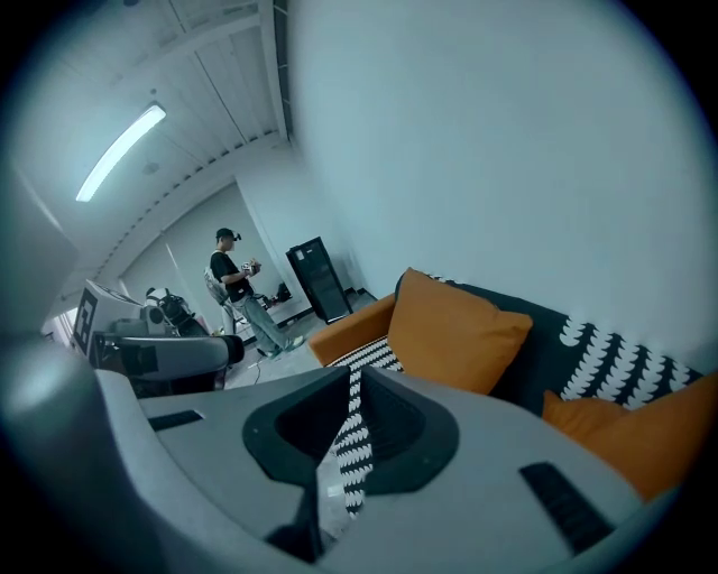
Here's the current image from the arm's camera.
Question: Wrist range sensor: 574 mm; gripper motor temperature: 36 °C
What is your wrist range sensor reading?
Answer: My wrist range sensor reads 574 mm.

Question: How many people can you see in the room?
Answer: I can see one person.

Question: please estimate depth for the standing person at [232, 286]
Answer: 1646 millimetres or so.

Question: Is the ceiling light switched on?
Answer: Yes, it's on.

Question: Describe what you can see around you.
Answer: I'm in a pale-walled room, with my gripper in front of a sofa that has orange cushions and a black-and-white patterned cover. Further back, someone in a dark top and cap stands holding something near a tall dark cabinet. A long bright light hangs from the ceiling.

